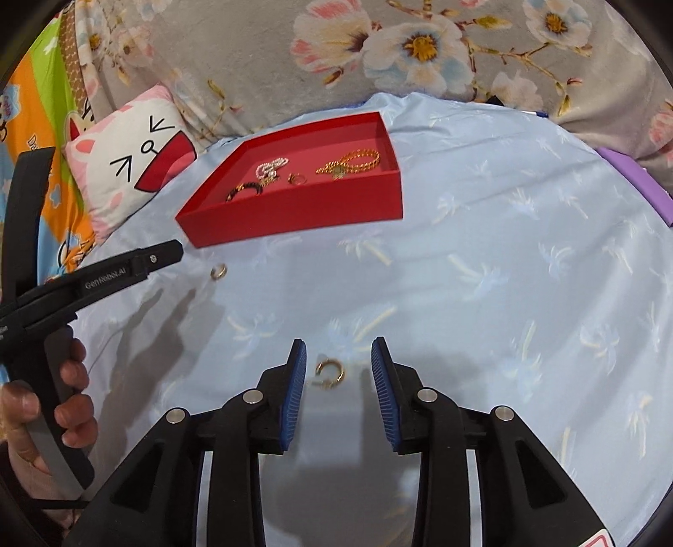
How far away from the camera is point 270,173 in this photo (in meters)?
0.36

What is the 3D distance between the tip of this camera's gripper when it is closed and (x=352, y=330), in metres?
0.04

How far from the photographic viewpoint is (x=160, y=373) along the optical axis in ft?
0.56

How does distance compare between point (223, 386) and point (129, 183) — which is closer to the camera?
point (223, 386)

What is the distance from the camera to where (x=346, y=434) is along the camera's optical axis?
4.90 inches

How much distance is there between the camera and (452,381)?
0.13 metres

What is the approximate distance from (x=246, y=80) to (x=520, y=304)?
0.66 metres

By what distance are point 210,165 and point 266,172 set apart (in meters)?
0.22

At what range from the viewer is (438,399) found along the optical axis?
7.5 cm

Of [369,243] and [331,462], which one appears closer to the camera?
[331,462]

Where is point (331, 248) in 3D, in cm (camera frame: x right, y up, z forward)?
(-0.6, 3.0, 22.6)

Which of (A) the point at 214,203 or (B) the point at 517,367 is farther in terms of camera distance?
(A) the point at 214,203

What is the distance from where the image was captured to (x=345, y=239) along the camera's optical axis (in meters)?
0.23

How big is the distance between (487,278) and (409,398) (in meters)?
0.13

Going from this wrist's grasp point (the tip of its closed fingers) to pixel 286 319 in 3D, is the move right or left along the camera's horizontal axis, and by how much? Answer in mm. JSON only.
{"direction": "left", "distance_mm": 39}

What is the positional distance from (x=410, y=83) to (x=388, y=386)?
0.57 meters

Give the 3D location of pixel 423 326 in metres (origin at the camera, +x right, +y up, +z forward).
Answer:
(0.054, -0.028, 0.158)

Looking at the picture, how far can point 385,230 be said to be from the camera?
227 mm

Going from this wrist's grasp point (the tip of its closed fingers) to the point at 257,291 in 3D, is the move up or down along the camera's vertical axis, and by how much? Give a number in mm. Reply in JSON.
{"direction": "up", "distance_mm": 29}

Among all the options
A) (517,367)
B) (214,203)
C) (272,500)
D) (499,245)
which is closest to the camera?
(272,500)

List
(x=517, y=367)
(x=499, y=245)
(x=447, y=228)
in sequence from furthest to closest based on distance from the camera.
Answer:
(x=447, y=228), (x=499, y=245), (x=517, y=367)

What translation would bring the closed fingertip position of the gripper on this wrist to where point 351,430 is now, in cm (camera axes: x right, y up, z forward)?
(0.6, -4.3, -0.3)

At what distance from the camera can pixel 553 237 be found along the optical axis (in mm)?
179

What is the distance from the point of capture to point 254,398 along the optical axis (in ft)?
0.25

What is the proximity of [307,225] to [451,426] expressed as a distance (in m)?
0.22

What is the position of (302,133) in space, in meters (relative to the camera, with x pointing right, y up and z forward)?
(-0.060, 0.252, 0.384)

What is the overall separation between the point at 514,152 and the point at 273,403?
41.1cm
